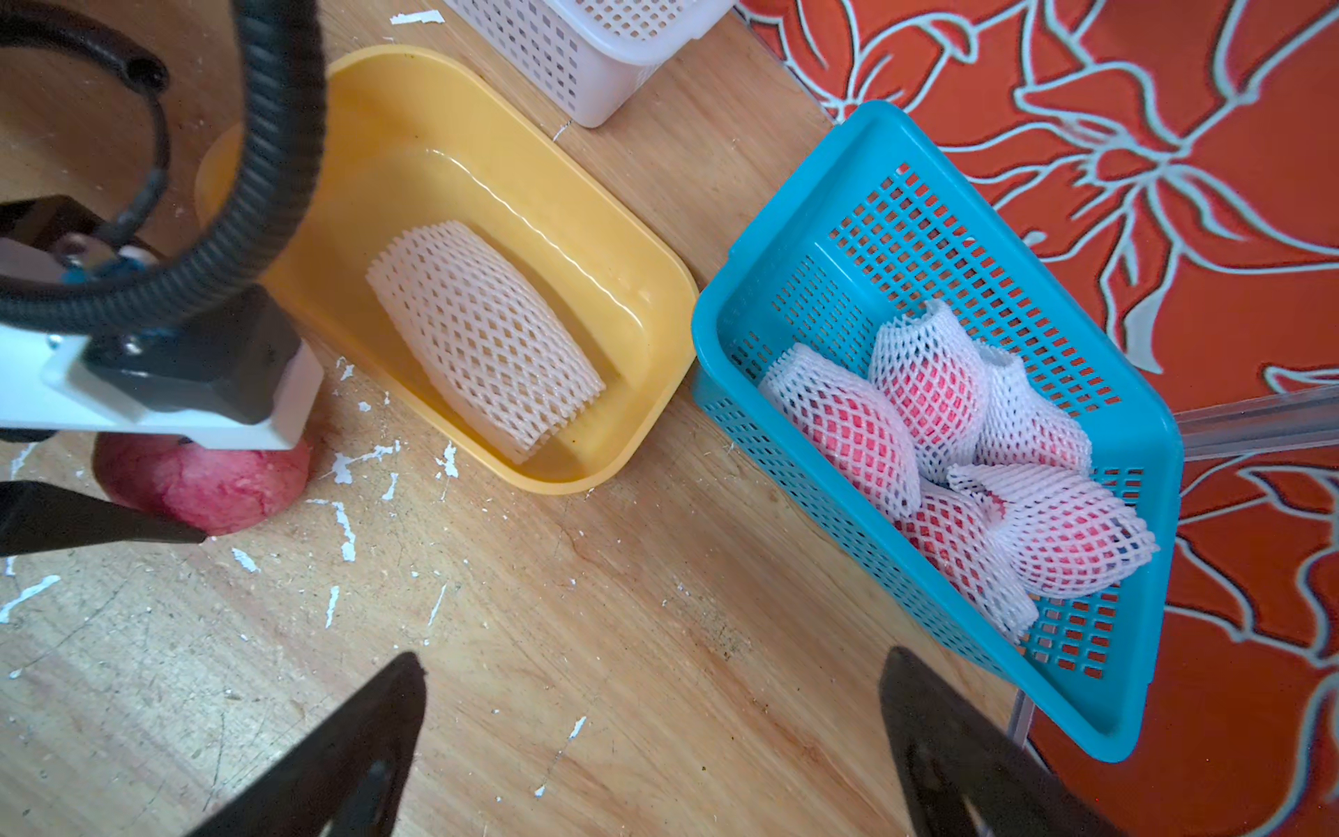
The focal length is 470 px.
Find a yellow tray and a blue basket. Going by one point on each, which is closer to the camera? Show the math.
Yellow tray: at (434, 152), depth ≈ 32.0 cm
Blue basket: at (876, 231), depth ≈ 39.3 cm
Depths: 32.0 < 39.3
Closer to the camera: yellow tray
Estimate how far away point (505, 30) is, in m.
0.326
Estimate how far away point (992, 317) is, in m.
0.383
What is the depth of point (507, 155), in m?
0.300
